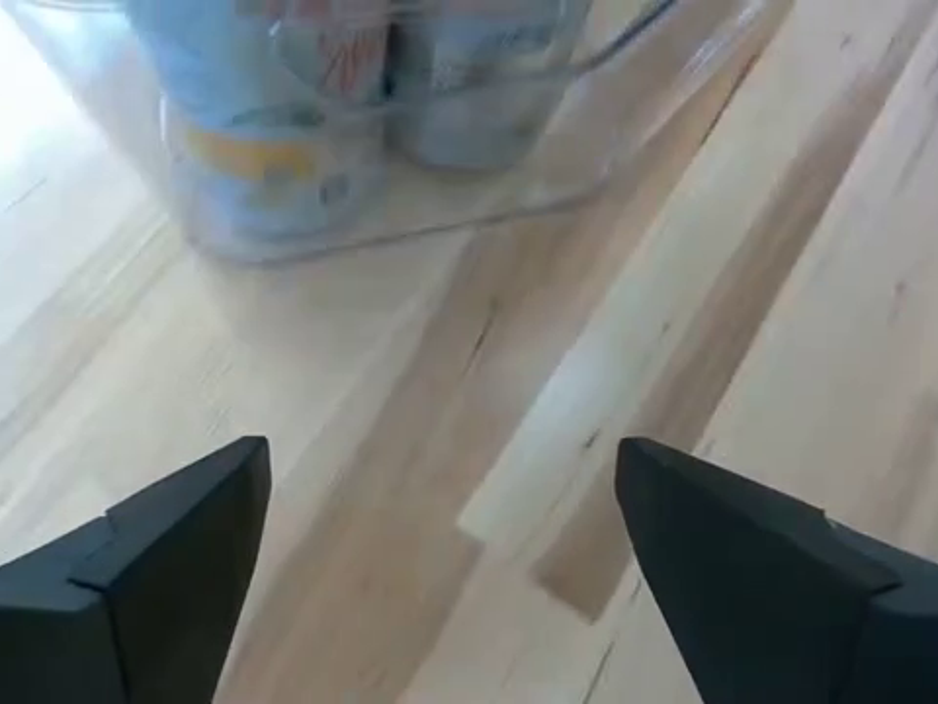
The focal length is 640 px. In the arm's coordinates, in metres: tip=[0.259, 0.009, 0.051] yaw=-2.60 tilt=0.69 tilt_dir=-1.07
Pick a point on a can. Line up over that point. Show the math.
Can: pixel (479, 36)
Spot straight below the gripper: (425, 509)
Error right in the image ≈ 0.011 m
Error up in the image ≈ 0.108 m
Image right, in the arm's axes = (cos(yaw), sin(yaw)) = (cos(-2.60), sin(-2.60)) = (-0.857, -0.516)
Image up, in the arm's axes = (-sin(yaw), cos(yaw)) = (0.516, -0.857)
Move = error right * image right + error up * image up = 0.011 * (-0.857, -0.516) + 0.108 * (0.516, -0.857) = (0.046, -0.098) m
Target = tip + move = (0.259, 0.009) + (0.046, -0.098) = (0.305, -0.089) m
Distance to move = sqrt(0.046^2 + (-0.098)^2) = 0.108 m
Lined up before moving (within 0.02 m)? 0.108 >= 0.02, so no
